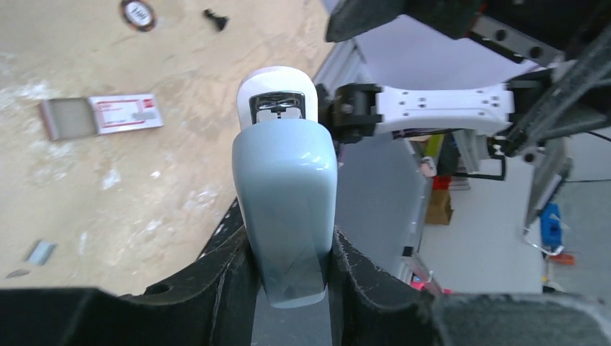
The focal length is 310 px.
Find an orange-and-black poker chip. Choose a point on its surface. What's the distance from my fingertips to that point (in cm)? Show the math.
Where the fingertips would meet: at (293, 226), depth ≈ 14.8 cm
Orange-and-black poker chip: at (138, 17), depth ≈ 36.4 cm
Ahead = object depth - fingertip depth = 36.4 - 14.8 = 21.6 cm
Right of the fingertips ≈ -19.6 cm
Down from the fingertips ≈ -21.2 cm
Distance = √(ahead² + right² + down²) = √(21.6² + (-19.6)² + (-21.2)²) = 36.1 cm
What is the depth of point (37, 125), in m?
0.288
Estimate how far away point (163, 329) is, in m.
0.048
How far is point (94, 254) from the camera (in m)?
0.313
